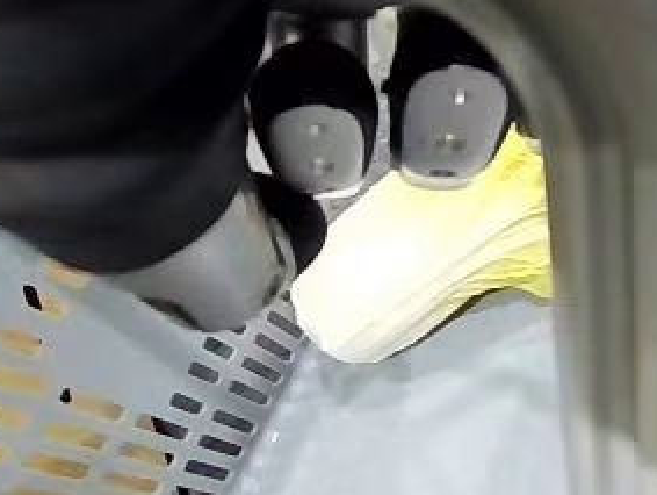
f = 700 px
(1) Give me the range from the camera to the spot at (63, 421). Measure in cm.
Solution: 28.7
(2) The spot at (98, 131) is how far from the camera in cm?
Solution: 6.1
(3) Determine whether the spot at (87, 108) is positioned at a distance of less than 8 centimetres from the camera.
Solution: yep
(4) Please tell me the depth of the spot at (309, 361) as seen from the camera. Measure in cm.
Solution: 36.8
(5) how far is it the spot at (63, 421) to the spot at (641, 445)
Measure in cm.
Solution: 25.8
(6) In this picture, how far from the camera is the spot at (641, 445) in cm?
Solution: 7.7
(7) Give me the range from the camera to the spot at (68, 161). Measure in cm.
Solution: 6.4
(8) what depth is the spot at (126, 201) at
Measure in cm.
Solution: 7.0
